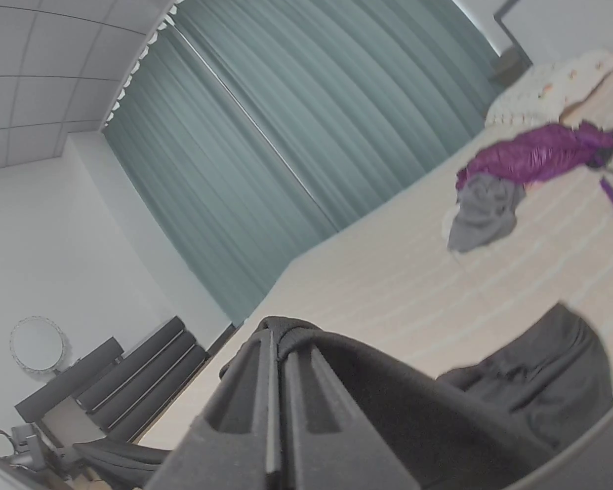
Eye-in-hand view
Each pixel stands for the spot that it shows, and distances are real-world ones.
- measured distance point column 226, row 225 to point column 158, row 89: 1.5 m
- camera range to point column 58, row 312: 1.6 m
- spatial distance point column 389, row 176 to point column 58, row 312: 3.0 m
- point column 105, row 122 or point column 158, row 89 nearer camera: Point column 158, row 89
